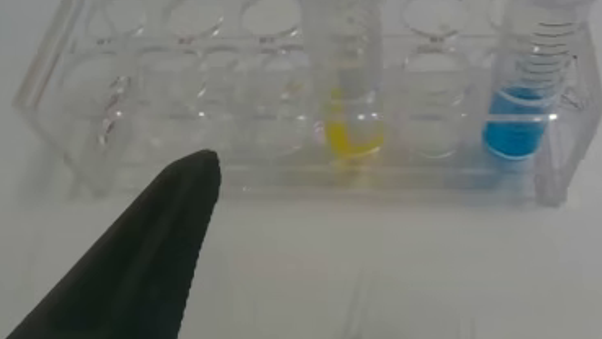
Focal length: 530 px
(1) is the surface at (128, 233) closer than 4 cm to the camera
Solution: nope
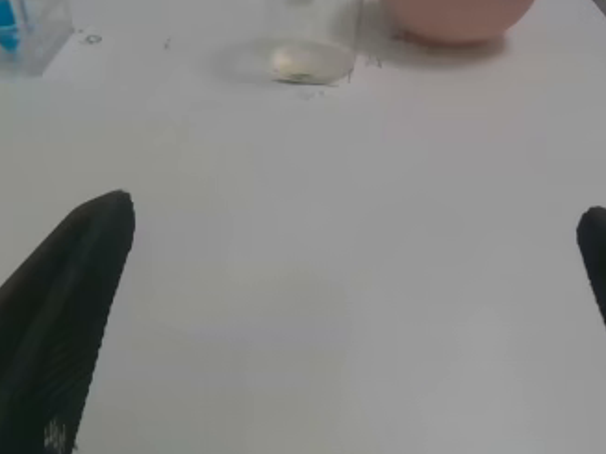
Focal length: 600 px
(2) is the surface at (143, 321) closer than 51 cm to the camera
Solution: yep
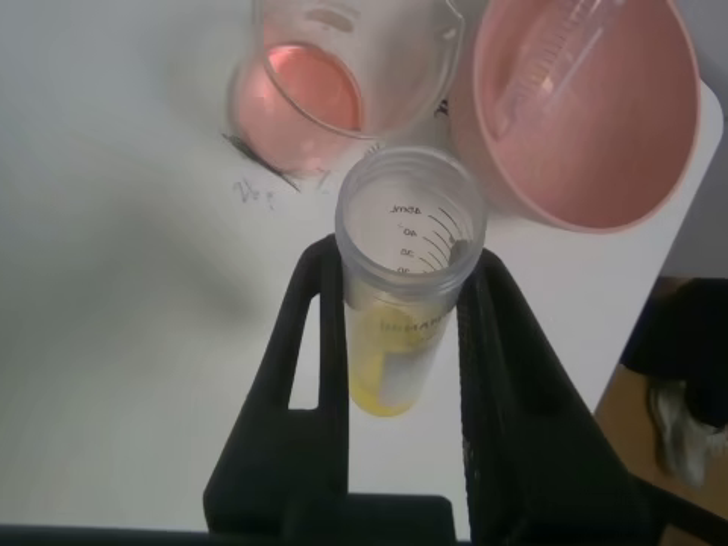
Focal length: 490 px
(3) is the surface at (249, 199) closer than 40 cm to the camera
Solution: yep
